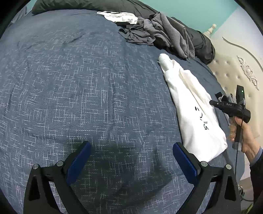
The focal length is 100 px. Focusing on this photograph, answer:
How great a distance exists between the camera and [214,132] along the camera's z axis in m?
0.20

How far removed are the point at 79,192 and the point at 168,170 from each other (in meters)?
0.13

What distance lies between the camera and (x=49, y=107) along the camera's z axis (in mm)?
96

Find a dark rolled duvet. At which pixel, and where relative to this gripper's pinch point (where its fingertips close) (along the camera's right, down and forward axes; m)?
(202, 42), offset (0.581, -0.610, 0.411)

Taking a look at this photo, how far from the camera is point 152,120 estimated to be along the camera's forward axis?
16.0cm

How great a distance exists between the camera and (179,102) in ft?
0.64

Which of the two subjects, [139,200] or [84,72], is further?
[84,72]

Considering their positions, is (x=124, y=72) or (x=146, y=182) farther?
(x=124, y=72)

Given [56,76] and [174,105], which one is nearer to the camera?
[56,76]

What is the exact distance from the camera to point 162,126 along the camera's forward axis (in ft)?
0.54

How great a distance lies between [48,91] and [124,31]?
0.33 metres

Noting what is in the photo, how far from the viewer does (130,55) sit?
0.727ft

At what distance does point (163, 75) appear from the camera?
9.16 inches

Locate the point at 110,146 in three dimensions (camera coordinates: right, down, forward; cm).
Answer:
(-2.6, 4.0, 11.6)

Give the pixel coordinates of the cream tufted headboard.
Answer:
[237, 77]

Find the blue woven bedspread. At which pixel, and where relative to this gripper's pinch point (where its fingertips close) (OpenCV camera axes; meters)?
(82, 92), offset (-0.066, -0.063, -0.005)

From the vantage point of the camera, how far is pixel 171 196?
0.11 metres

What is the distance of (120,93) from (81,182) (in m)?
0.13

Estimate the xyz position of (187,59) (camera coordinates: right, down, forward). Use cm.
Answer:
(31.5, -30.0, 46.3)

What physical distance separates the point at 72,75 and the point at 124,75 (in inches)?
3.55
